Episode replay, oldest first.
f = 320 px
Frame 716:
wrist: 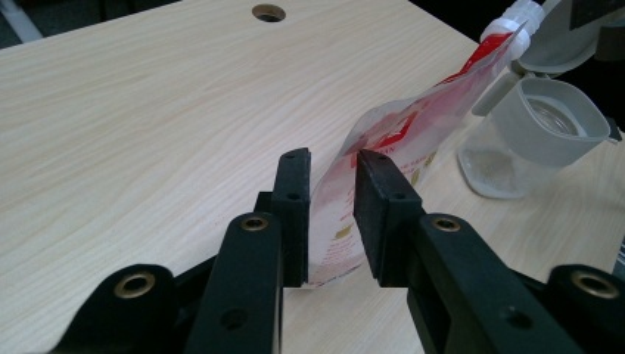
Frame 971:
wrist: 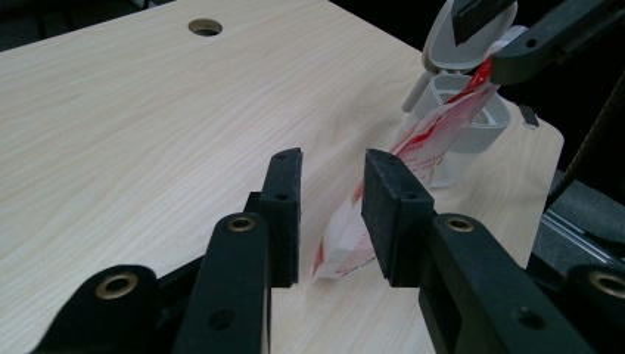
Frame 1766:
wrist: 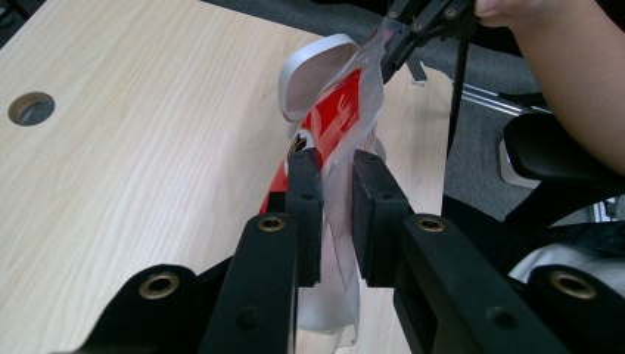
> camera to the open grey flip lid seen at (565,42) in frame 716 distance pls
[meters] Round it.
0.28 m
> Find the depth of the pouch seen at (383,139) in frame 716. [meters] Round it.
0.12 m
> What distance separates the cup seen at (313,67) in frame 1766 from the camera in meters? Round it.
0.25 m
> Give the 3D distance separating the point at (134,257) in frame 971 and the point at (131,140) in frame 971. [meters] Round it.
0.13 m
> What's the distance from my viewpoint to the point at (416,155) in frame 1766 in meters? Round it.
0.42 m
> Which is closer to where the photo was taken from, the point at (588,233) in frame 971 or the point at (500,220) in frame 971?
the point at (500,220) in frame 971
